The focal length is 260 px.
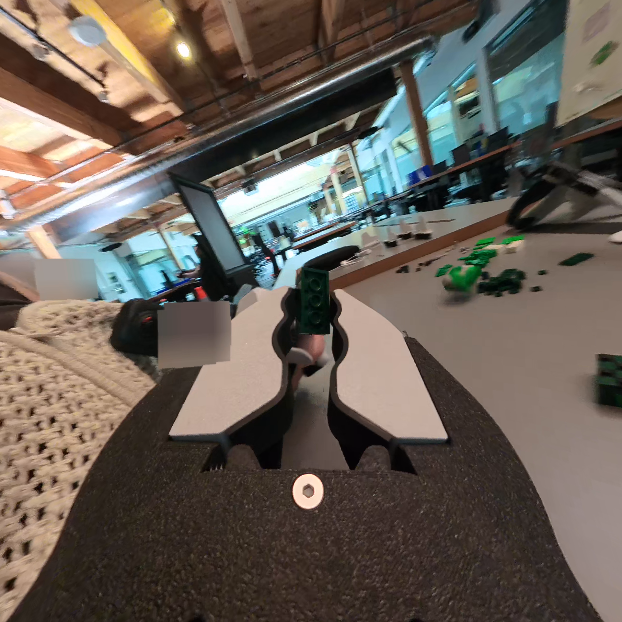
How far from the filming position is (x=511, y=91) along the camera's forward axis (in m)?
4.304

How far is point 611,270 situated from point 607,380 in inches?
8.77

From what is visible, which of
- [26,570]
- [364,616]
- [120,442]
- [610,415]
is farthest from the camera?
[610,415]

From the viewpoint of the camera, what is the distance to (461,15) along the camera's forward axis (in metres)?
4.166

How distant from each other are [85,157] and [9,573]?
6.423 m

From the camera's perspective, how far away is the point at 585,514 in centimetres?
12.3

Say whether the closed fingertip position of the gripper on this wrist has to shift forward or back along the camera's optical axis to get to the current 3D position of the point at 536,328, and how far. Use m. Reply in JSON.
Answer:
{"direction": "forward", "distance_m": 0.110}

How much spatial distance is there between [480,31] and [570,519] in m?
6.815

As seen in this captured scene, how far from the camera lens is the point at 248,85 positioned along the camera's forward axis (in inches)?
145.73

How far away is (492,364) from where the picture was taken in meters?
0.231

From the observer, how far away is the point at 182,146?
13.985ft

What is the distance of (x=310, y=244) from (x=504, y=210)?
2408mm

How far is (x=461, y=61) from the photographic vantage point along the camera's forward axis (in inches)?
189.36

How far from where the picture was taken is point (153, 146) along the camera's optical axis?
4.654m

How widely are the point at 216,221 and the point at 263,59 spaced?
16.137ft

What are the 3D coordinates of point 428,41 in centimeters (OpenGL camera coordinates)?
(181.2, 415.0, -401.5)

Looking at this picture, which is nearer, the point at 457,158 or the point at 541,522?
the point at 541,522

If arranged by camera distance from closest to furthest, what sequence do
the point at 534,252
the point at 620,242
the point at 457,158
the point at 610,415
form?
the point at 610,415
the point at 620,242
the point at 534,252
the point at 457,158

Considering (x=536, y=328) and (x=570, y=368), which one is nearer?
(x=570, y=368)

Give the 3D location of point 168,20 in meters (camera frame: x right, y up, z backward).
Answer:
(-1.592, 3.237, -2.911)

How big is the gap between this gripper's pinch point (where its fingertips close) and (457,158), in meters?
5.053

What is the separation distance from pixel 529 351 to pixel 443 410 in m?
0.225

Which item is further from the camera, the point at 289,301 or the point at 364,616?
the point at 289,301

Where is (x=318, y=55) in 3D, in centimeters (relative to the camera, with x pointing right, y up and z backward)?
(13.0, 416.9, -426.4)

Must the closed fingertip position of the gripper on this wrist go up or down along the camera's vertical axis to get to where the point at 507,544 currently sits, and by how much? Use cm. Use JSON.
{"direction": "down", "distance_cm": 4.8}

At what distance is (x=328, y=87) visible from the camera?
4.089 metres

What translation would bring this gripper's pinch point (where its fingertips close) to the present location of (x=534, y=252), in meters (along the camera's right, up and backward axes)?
(0.355, 0.084, -0.272)
